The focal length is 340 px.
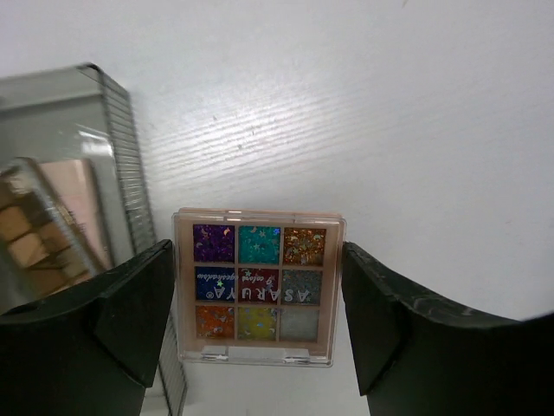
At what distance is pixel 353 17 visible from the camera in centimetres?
25.0

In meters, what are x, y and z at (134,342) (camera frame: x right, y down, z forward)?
(-0.041, 0.040, 0.102)

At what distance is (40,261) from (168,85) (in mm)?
150

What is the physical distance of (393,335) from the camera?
83 mm

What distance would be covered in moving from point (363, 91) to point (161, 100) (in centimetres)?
15.0

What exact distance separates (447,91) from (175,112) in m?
0.209

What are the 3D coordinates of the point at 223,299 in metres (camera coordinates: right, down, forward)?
(-0.021, 0.039, 0.149)

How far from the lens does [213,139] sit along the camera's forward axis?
252mm

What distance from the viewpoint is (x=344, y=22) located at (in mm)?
250

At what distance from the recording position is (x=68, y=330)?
70mm

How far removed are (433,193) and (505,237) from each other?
7.5cm

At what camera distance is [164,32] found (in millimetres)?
241

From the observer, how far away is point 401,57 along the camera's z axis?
0.256 metres

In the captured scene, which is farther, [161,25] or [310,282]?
[161,25]

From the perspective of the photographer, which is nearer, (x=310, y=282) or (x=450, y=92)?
(x=310, y=282)

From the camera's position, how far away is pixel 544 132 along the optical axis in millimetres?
272

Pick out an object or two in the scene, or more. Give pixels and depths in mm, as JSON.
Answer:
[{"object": "square glitter eyeshadow palette", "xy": [259, 286], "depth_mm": 148}]

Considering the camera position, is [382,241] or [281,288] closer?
[281,288]
